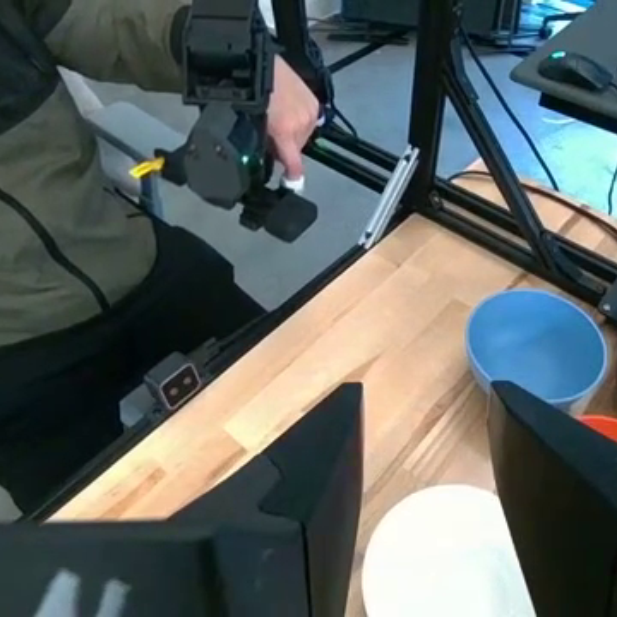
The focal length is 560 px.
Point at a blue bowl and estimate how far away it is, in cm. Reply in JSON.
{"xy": [535, 345], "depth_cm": 64.6}
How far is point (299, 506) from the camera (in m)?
0.060
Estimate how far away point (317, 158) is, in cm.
91.9
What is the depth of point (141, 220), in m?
1.001
